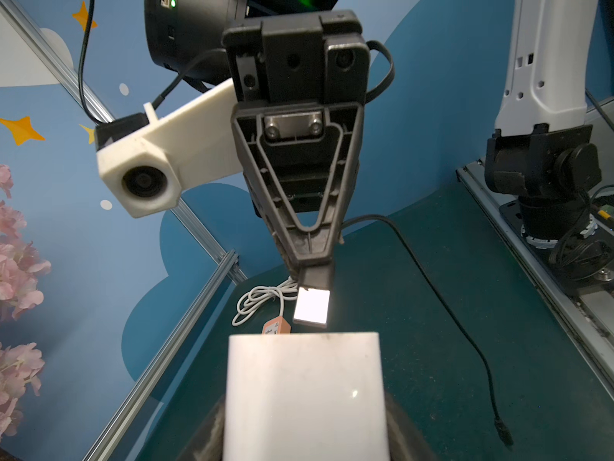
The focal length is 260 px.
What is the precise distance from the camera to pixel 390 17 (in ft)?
1.631

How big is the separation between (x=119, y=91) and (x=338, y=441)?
2.708 feet

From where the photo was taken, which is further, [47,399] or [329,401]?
[47,399]

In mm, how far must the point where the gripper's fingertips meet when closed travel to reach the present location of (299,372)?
27

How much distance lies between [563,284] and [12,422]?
0.609 metres

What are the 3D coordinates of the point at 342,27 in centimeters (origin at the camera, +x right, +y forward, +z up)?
(1.6, 12.4, 8.6)

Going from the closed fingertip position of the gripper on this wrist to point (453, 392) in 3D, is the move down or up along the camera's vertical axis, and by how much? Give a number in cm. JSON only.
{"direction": "down", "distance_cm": 10.7}

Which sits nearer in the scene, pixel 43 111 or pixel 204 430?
pixel 204 430

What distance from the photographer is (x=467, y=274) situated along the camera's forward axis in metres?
0.380

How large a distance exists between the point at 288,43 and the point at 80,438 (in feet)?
2.137

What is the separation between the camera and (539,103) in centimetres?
27.2

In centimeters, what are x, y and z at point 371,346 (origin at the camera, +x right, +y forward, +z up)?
(2.0, 7.6, -3.3)

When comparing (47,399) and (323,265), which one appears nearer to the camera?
(323,265)

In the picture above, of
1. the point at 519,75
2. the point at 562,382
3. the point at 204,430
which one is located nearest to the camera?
the point at 204,430

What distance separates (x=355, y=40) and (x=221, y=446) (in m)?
0.152

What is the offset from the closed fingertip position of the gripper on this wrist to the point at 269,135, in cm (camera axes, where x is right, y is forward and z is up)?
(-1.7, 3.3, 9.8)

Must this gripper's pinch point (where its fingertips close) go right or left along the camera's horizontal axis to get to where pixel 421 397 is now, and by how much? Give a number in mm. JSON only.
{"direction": "right", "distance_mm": 131}

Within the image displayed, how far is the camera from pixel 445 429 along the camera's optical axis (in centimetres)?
24.7

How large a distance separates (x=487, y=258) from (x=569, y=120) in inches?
7.19

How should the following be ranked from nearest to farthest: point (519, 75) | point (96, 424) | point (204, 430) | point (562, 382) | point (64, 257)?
point (204, 430) < point (562, 382) < point (519, 75) < point (96, 424) < point (64, 257)

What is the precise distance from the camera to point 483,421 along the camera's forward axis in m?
0.238

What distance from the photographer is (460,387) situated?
271 millimetres

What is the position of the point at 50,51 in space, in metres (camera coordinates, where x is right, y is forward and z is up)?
(-0.571, 0.599, 0.372)

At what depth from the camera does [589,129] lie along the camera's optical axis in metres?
0.264

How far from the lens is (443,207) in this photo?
1.768 ft

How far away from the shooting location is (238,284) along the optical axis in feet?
2.670

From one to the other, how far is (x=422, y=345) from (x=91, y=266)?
2.114 ft
